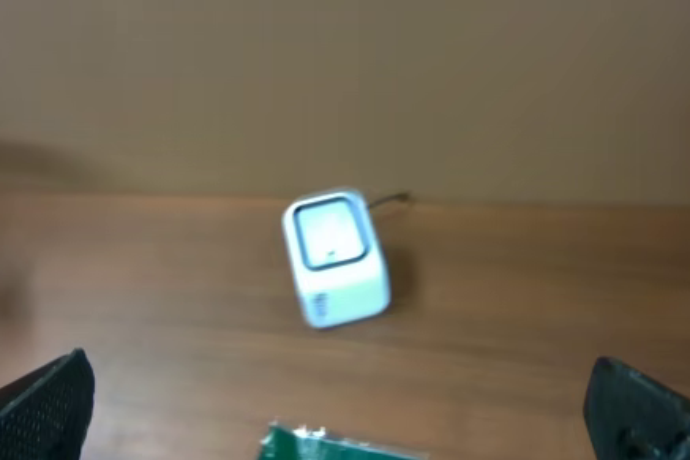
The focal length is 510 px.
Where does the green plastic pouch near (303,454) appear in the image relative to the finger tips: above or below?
In the image, the green plastic pouch near (303,454) is below the finger tips.
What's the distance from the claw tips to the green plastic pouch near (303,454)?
Close to 391 mm.
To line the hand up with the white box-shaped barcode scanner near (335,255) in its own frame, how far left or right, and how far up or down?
Move the gripper 7 mm to the left and 207 mm down.
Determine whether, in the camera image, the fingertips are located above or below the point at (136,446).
In the camera image, the fingertips are above the point at (136,446).
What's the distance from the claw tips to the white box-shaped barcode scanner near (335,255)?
Close to 436 mm.
